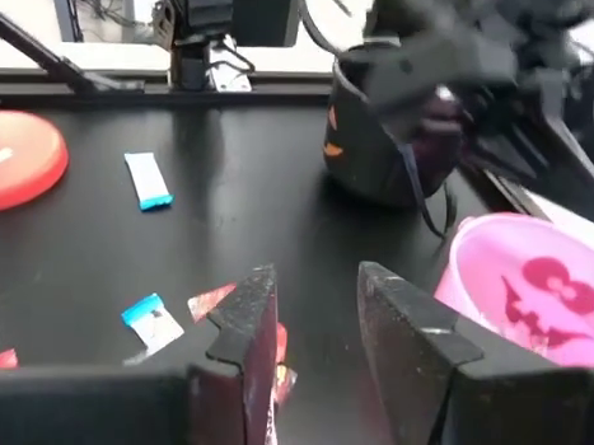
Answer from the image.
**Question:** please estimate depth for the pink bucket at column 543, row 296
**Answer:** Around 36.3 centimeters

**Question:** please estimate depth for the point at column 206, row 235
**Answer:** Around 41.8 centimeters

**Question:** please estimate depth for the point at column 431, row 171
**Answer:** Around 42.9 centimeters

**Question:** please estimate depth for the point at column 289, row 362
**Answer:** Around 34.0 centimeters

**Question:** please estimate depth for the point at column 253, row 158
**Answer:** Around 52.1 centimeters

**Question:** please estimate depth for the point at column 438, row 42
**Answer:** Around 19.0 centimeters

